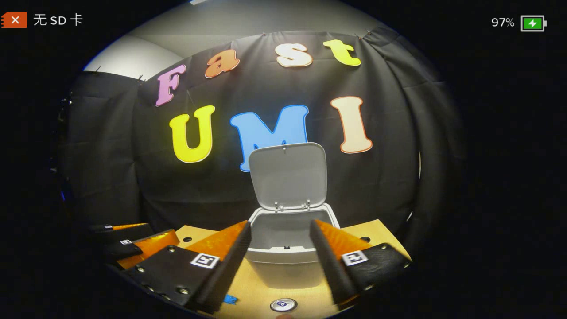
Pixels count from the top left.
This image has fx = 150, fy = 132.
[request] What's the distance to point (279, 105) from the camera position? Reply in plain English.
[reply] Its depth is about 57.0 centimetres.
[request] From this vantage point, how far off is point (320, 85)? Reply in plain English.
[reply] Point (320, 85) sits about 55.1 centimetres away.
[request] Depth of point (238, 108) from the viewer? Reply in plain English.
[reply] Somewhere near 57.2 centimetres.
